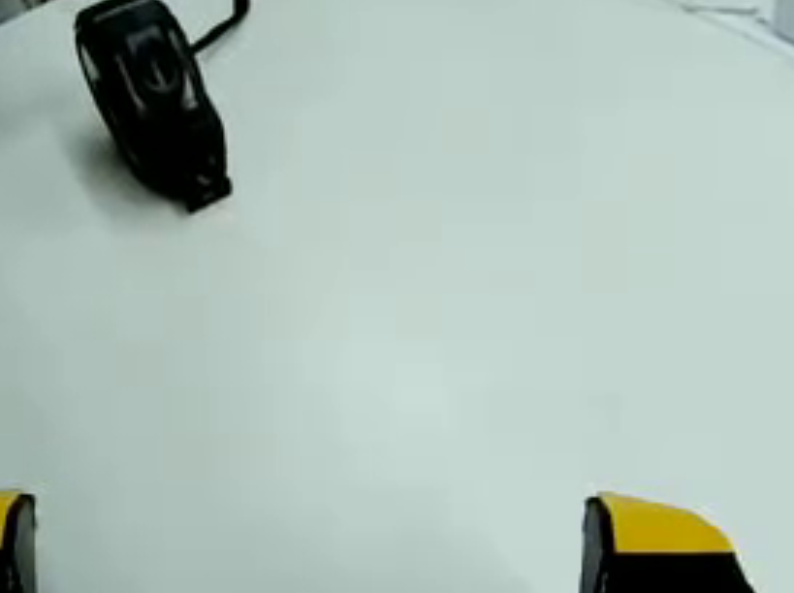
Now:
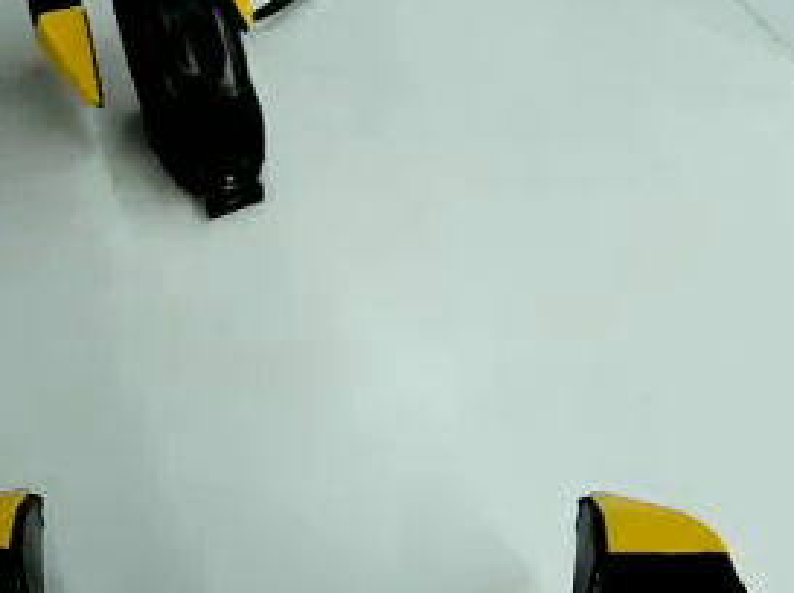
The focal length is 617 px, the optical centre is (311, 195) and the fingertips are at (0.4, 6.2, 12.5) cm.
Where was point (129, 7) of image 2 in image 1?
[97, 42]
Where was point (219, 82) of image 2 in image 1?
[181, 96]
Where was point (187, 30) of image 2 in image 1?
[151, 53]
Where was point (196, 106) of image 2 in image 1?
[160, 119]
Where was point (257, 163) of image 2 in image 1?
[222, 161]
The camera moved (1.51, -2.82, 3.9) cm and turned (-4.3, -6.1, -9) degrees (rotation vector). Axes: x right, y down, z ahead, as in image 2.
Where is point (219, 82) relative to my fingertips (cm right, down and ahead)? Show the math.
Match in image 1: (181, 96)
Lens distortion: small
Without the rotation = (181, 96) rotated by (4.3, 6.1, 9) degrees = (267, 36)
Parallax in x = 267 - 219 = 48 px
Pixels from centre = 267 - 311 = -44 px
Depth = (focal length * move right - pixels from centre * move ahead) / parallax = (617 * 1.51 - (-44) * 3.9) / 48 = (931.67 - (-171.6)) / 48 = 1103.27 / 48 = 23.0 cm
Right of the camera = (x - centre x) * depth / focal length = (219 - 311) * 23.0 / 617 = -3.4 cm
Down from the camera = (y - centre y) * depth / focal length = (82 - 195) * 23.0 / 617 = -4.2 cm
From the fingertips = (right, down, depth) - fingertips = (-3.4, -4.2, 23.0) - (0.4, 6.2, 12.5) = (-3.8, -10.4, 10.5) cm
Between the fingers? no
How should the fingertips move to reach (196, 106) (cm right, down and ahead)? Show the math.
Match in image 1: (160, 119)
Lens distortion: small
Without the rotation = (160, 119) rotated by (4.3, 6.1, 9) degrees = (244, 56)
Parallax in y = 56 - 106 = -50 px
Pixels from centre = 56 - 195 = -139 px
Depth = (focal length * move down - pixels from centre * move ahead) / parallax = (617 * (-2.82) - (-139) * 3.9) / (-50) = (-1739.94 - (-542.1)) / (-50) = -1197.84 / (-50) = 24.0 cm
Right of the camera = (x - centre x) * depth / focal length = (196 - 311) * 24.0 / 617 = -4.5 cm
Down from the camera = (y - centre y) * depth / focal length = (106 - 195) * 24.0 / 617 = -3.5 cm
From the fingertips = (right, down, depth) - fingertips = (-4.5, -3.5, 24.0) - (0.4, 6.2, 12.5) = (-4.9, -9.7, 11.5) cm
Between the fingers? no
